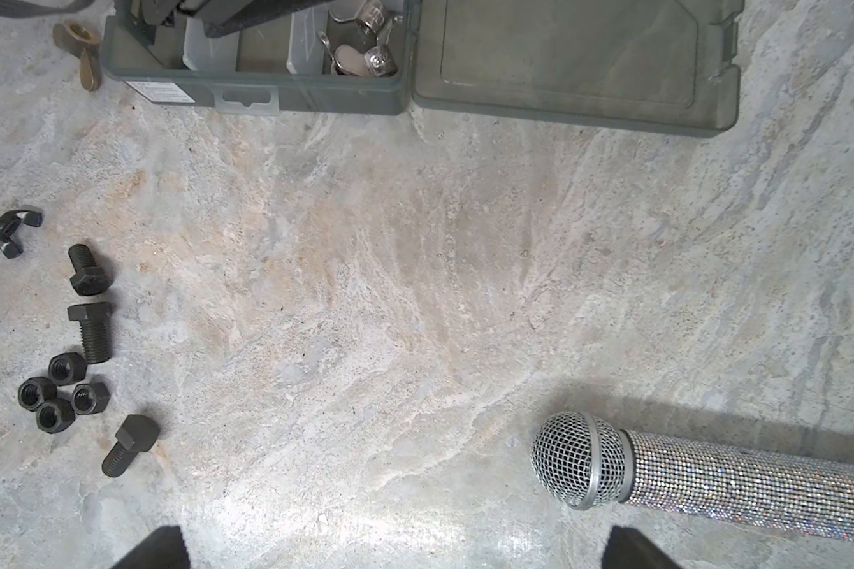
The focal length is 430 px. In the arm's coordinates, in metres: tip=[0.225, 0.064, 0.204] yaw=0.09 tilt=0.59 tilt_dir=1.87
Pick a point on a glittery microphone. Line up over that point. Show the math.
Glittery microphone: at (594, 462)
Going straight down, the gripper lands at: (428, 417)
Error right in the picture ≈ 0.090 m
Error up in the picture ≈ -0.014 m
Picture right, in the arm's axes = (cos(yaw), sin(yaw)) = (cos(0.09), sin(0.09)) = (0.996, 0.090)
Picture up, in the arm's axes = (-sin(yaw), cos(yaw)) = (-0.090, 0.996)
Move = error right × picture right + error up × picture up = 0.090 × (0.996, 0.090) + (-0.014) × (-0.090, 0.996) = (0.091, -0.006) m
Target = tip + move = (0.225, 0.064) + (0.091, -0.006) = (0.316, 0.058) m
Distance to move = √(0.091² + (-0.006)²) = 0.091 m
Lined up to begin with (within 0.02 m)? 0.091 ≥ 0.02, so no
